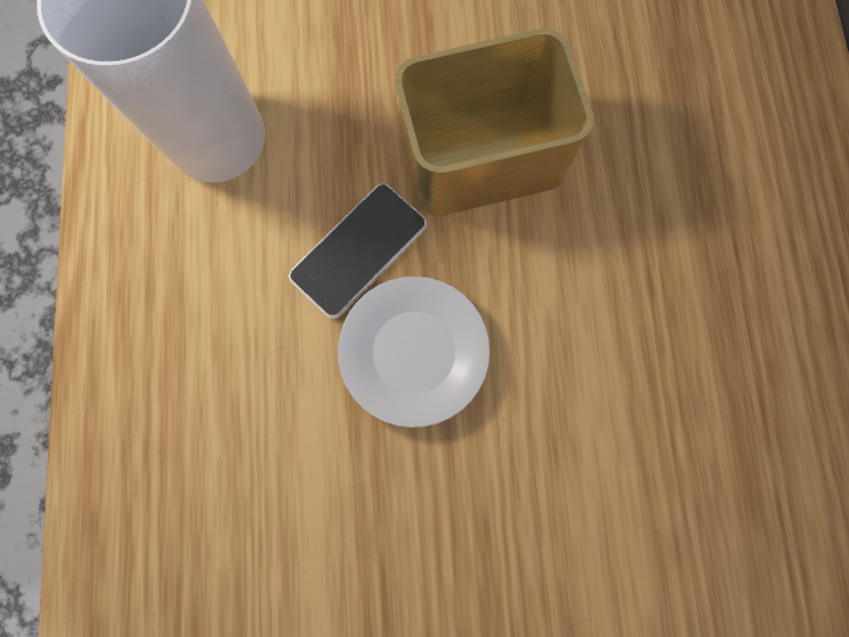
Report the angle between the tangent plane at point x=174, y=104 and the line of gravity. 1°
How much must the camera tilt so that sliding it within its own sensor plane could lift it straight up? 79°
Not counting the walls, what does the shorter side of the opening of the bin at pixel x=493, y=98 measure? 10.5 cm
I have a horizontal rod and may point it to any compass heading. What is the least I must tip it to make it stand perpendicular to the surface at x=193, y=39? 0°
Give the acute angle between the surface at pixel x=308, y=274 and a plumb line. 90°
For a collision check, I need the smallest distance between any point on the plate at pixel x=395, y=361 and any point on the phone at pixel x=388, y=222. 1.4 cm
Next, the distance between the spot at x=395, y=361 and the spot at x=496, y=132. 26.8 cm
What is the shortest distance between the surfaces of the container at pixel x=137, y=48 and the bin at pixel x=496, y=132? 14.4 cm
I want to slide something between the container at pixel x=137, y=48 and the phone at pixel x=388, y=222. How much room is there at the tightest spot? 11.6 cm
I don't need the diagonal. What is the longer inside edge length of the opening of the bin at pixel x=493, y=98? 15.2 cm
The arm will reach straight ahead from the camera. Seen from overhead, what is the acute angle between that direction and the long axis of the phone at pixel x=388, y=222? 44°
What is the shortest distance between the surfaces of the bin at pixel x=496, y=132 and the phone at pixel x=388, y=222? 0.6 cm
